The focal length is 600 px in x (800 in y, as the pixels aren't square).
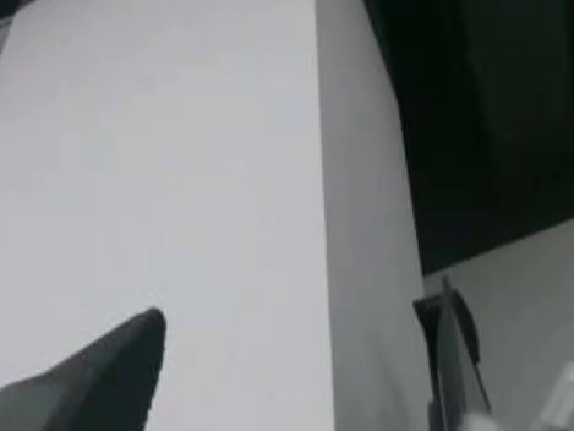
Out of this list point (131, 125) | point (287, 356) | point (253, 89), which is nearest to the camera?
point (287, 356)

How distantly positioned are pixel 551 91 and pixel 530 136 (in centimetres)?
19.0

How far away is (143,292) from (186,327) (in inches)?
5.89

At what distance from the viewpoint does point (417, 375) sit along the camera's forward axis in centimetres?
160.3

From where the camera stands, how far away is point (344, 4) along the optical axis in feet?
5.98

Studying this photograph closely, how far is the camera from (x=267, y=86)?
4.556 ft

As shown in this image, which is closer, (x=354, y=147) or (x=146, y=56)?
(x=354, y=147)

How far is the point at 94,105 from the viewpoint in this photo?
169.7 cm

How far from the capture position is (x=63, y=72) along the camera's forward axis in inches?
73.40

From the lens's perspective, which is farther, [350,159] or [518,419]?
[518,419]

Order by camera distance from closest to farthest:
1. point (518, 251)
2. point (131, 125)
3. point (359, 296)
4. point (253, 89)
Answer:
point (359, 296), point (253, 89), point (131, 125), point (518, 251)

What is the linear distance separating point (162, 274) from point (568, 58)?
6.060 feet

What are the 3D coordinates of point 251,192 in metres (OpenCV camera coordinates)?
(-0.069, -0.034, 1.265)

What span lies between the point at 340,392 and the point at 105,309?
1.889ft

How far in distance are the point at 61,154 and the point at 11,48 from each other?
23.23 inches

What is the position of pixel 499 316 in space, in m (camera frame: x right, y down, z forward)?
(1.058, 0.375, 2.832)

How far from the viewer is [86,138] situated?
1643 millimetres

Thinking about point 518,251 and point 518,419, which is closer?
point 518,419

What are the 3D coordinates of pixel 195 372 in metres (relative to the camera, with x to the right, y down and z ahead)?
(-0.168, 0.223, 1.132)

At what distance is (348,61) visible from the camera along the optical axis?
1.66 meters

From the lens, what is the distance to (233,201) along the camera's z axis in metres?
1.28

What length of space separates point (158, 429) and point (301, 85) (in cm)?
62.0

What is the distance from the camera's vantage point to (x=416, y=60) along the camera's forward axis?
2.60m
